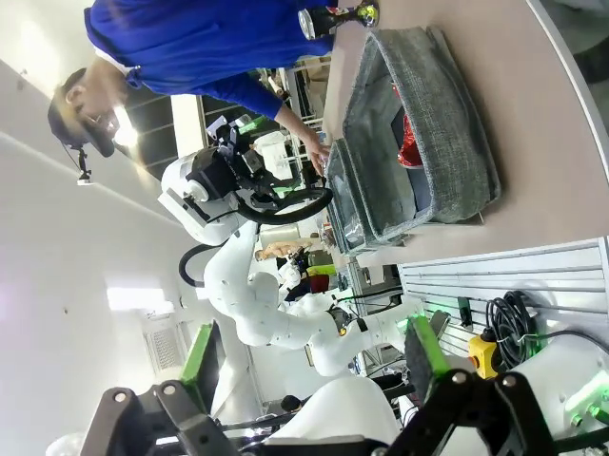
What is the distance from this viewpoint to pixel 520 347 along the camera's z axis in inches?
18.83

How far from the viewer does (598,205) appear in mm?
190

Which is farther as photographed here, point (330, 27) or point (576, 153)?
point (330, 27)

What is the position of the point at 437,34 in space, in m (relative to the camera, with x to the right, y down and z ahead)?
(0.153, -0.233, 0.332)

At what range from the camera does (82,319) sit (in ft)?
6.42

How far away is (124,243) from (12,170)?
1434mm

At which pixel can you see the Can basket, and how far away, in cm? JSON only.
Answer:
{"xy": [457, 142], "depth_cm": 30.6}

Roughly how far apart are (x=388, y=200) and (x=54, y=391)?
6.592ft

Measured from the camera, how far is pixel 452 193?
31.1 cm

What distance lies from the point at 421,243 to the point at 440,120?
13.51 inches

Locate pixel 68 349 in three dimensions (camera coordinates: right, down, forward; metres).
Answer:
(-1.470, 0.707, 1.699)

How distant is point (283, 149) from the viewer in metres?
5.61

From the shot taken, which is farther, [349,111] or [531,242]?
[349,111]

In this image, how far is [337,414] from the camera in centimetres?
37.2

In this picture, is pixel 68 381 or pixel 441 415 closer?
pixel 441 415

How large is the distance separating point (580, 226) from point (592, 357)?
23.8 centimetres

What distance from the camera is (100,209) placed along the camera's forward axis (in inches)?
101.86

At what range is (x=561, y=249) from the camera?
15.56 inches

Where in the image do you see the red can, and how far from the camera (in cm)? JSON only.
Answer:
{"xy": [409, 152], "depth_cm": 44.0}
